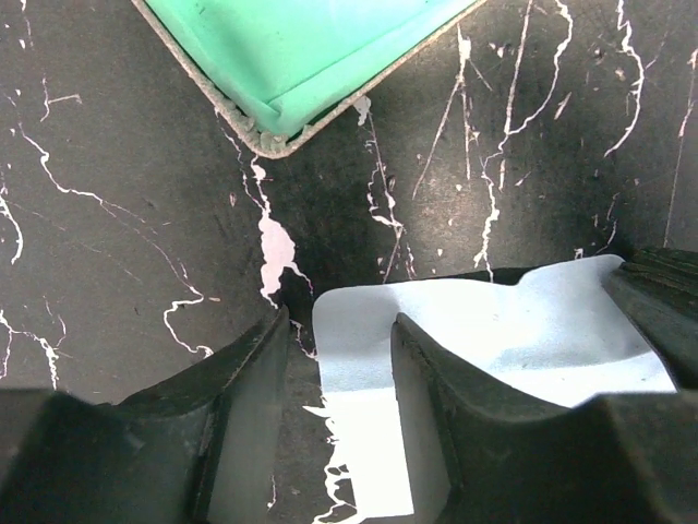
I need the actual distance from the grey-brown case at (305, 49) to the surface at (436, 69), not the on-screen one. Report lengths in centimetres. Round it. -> Straight line: 4 centimeters.
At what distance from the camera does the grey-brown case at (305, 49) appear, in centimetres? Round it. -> It's 11 centimeters away.
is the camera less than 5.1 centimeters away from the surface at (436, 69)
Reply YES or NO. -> NO
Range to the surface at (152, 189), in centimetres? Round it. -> Roughly 13 centimeters from the viewpoint.
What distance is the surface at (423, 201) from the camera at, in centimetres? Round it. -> 13 centimeters, roughly.
